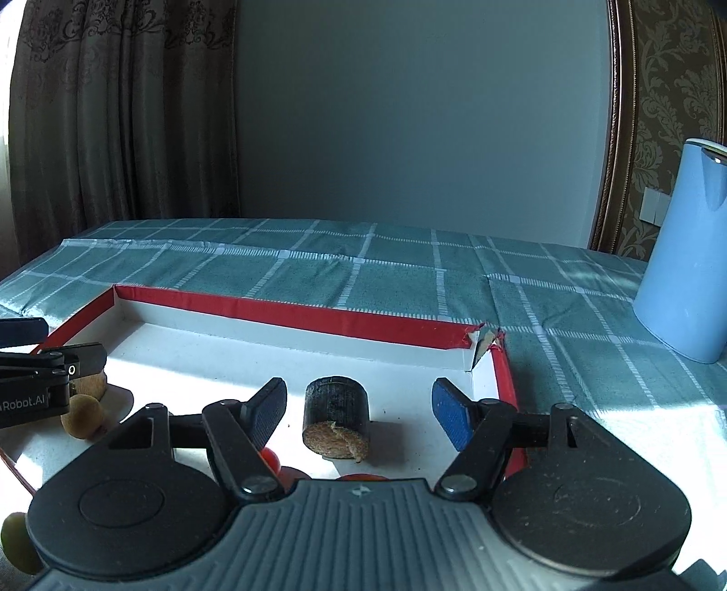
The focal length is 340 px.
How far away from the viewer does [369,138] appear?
95.8 cm

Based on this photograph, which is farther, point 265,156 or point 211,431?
point 265,156

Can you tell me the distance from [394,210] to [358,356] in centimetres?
87.3

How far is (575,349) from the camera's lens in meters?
0.25

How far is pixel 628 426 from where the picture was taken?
0.17 m

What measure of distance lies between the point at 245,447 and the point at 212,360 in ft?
0.58

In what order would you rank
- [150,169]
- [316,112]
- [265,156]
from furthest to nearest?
[265,156] → [316,112] → [150,169]

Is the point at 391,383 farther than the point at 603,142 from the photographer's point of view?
No

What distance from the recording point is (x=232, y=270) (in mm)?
362

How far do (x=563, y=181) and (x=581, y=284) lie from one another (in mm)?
577

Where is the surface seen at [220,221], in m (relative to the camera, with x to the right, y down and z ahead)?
(-0.239, -0.139, 0.534)

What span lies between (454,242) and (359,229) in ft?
0.46

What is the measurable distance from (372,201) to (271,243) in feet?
2.22

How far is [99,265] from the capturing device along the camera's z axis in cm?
37.2

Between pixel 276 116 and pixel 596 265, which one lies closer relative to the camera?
pixel 596 265

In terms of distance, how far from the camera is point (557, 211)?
817 mm

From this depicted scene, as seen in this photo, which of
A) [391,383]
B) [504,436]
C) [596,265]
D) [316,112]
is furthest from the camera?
[316,112]

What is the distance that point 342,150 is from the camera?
1.01 meters

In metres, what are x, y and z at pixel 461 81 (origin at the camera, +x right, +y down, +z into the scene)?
(0.281, -0.618, 0.771)

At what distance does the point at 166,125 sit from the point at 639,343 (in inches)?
51.34

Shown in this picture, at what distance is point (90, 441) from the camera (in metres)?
0.15

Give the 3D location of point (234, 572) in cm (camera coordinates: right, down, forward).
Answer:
(-1.8, 3.8, 3.5)

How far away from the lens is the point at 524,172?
2.681 feet
